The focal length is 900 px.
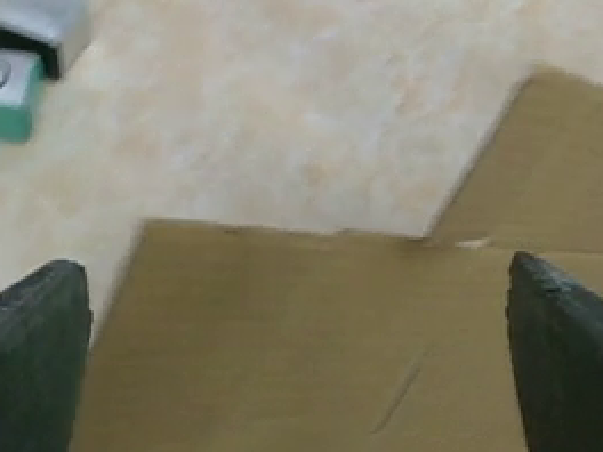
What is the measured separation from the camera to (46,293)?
126 millimetres

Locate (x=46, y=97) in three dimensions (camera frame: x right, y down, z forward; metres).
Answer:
(-0.183, -0.093, 0.635)

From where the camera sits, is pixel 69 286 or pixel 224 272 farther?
pixel 224 272

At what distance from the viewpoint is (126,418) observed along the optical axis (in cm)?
17.8

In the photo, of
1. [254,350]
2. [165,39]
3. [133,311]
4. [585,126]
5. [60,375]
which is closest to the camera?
[60,375]

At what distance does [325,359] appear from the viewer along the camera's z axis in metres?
0.21

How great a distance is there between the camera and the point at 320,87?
0.68m

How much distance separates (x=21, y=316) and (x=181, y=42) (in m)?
0.59

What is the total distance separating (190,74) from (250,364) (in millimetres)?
500

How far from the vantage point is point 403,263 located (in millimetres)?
205

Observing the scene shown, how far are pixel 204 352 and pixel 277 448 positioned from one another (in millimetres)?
50

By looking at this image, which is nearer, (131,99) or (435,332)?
(435,332)

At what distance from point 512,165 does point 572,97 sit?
21 mm

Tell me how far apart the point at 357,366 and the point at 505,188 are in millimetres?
56

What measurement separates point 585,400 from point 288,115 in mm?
565

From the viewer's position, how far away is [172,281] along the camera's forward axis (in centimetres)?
16.4

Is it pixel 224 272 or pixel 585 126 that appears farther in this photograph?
pixel 585 126

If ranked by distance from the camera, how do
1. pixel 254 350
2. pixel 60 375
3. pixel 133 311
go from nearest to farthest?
pixel 60 375, pixel 133 311, pixel 254 350

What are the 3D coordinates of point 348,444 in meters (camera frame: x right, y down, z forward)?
(0.012, 0.057, 0.240)

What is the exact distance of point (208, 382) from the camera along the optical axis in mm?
188

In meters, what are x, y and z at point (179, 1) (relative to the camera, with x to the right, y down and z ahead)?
(-0.098, -0.180, 0.704)

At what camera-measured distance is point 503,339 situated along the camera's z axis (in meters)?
0.26

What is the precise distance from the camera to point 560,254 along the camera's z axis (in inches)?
9.98
